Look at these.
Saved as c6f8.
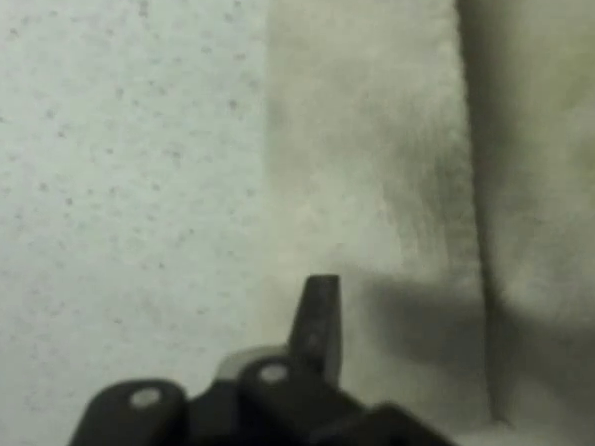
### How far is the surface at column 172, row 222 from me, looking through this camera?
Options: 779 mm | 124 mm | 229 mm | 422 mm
229 mm

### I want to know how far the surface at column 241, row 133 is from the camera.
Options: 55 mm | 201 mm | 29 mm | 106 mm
201 mm

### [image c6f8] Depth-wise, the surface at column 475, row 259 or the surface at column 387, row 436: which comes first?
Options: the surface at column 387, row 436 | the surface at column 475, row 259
the surface at column 387, row 436

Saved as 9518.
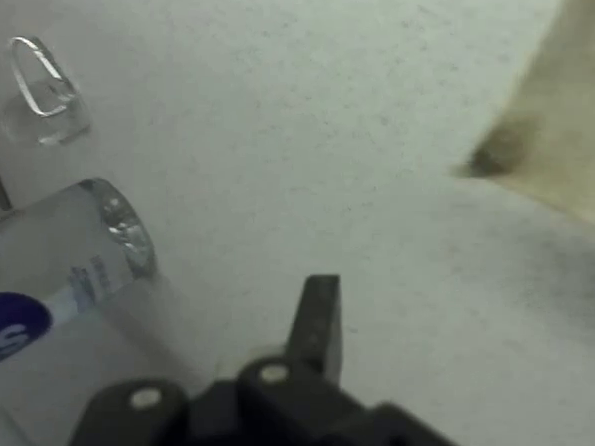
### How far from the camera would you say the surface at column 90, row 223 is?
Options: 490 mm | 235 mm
490 mm

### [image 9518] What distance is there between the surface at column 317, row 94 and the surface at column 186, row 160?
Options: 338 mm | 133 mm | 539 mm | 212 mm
133 mm

